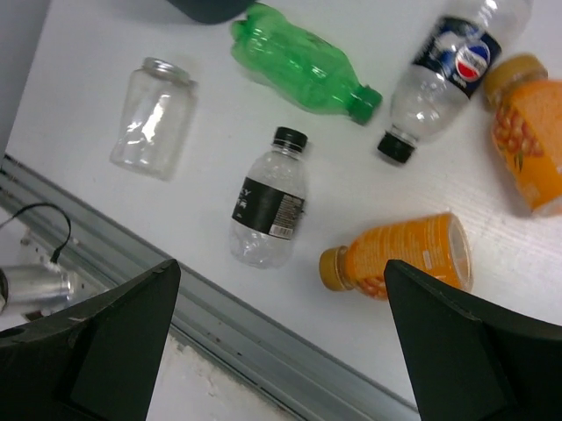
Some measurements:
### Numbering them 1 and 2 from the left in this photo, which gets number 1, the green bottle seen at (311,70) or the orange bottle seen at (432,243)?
the green bottle

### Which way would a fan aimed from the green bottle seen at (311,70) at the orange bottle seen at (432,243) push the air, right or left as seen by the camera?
right

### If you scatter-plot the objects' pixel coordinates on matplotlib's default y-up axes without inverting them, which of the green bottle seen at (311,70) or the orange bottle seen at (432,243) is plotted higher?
the orange bottle

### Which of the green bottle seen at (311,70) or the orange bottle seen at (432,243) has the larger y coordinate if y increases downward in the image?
the orange bottle

